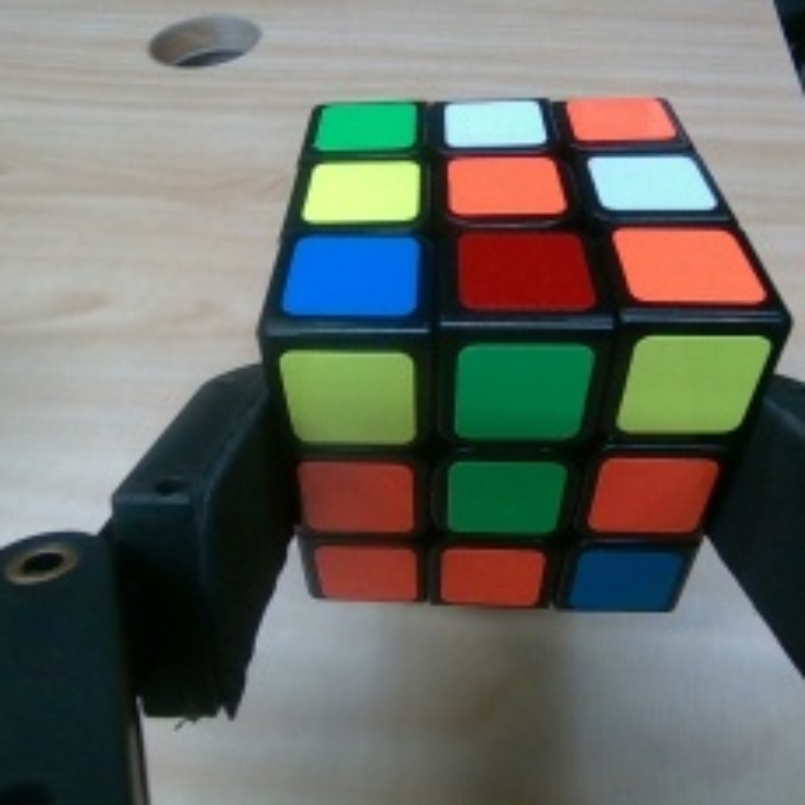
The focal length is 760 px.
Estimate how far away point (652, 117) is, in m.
0.102
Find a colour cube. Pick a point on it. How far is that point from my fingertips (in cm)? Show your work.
Where the fingertips would meet: pixel (486, 428), depth ≈ 11.2 cm
Colour cube: pixel (523, 330), depth ≈ 7.7 cm
Forward = object depth - fingertip depth = 7.7 - 11.2 = -3.5 cm
Right of the fingertips ≈ 0.1 cm
Down from the fingertips ≈ -1.2 cm
Total distance = √(forward² + right² + down²) = √((-3.5)² + 0.1² + (-1.2)²) = 3.7 cm
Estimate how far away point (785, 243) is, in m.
0.235
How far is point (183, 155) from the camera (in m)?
0.279
